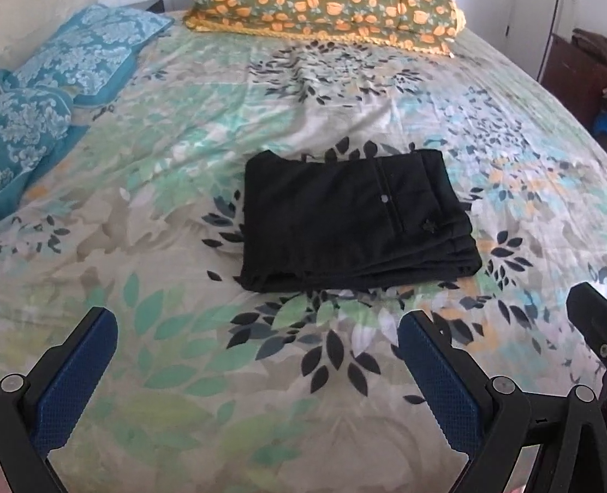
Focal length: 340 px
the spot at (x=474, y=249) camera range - 41.1 centimetres
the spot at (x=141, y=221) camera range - 46.7 centimetres
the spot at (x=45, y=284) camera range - 37.4 centimetres
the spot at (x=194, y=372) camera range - 32.7 centimetres
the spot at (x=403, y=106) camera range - 69.9 centimetres
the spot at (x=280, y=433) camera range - 29.2 centimetres
